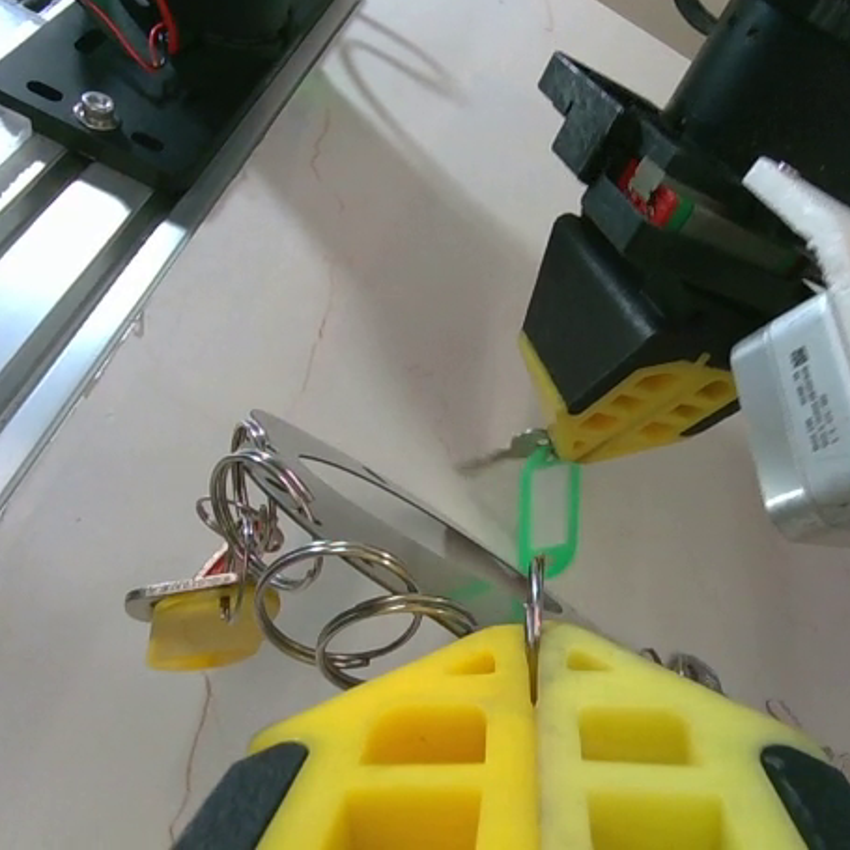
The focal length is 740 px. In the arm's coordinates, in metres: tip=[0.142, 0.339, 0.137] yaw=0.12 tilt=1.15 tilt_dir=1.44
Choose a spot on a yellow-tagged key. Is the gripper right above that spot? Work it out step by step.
Yellow-tagged key: pixel (191, 630)
Going straight down, the gripper lands at: (292, 790)
Gap right in the image ~ -0.037 m
Gap up in the image ~ 0.018 m
Image right, in the arm's axes = (cos(yaw), sin(yaw)) = (cos(0.12), sin(0.12)) = (0.993, 0.120)
Image up, in the arm's axes = (-sin(yaw), cos(yaw)) = (-0.120, 0.993)
Move = gap right * image right + gap up * image up = -0.037 * (0.993, 0.120) + 0.018 * (-0.120, 0.993) = (-0.039, 0.013) m
New position = tip + move = (0.142, 0.339) + (-0.039, 0.013) = (0.103, 0.352) m
Length of the move = sqrt((-0.039)**2 + 0.013**2) = 0.041 m
Lined up (within 0.02 m)? 0.041 >= 0.02, so no
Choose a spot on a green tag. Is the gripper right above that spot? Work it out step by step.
Green tag: pixel (550, 510)
Going straight down, the gripper lands at: (292, 790)
Gap right in the image ~ 0.075 m
Gap up in the image ~ 0.097 m
Image right, in the arm's axes = (cos(yaw), sin(yaw)) = (cos(0.12), sin(0.12)) = (0.993, 0.120)
Image up, in the arm's axes = (-sin(yaw), cos(yaw)) = (-0.120, 0.993)
Move = gap right * image right + gap up * image up = 0.075 * (0.993, 0.120) + 0.097 * (-0.120, 0.993) = (0.063, 0.105) m
New position = tip + move = (0.142, 0.339) + (0.063, 0.105) = (0.205, 0.444) m
Length of the move = sqrt(0.063**2 + 0.105**2) = 0.122 m
Lined up (within 0.02 m)? 0.122 >= 0.02, so no
